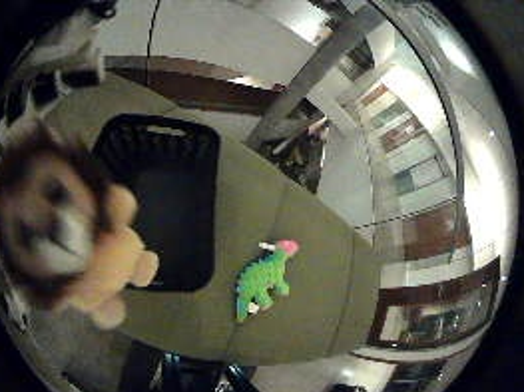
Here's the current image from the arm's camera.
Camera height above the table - 44.0 cm
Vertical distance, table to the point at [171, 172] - 0.0 cm
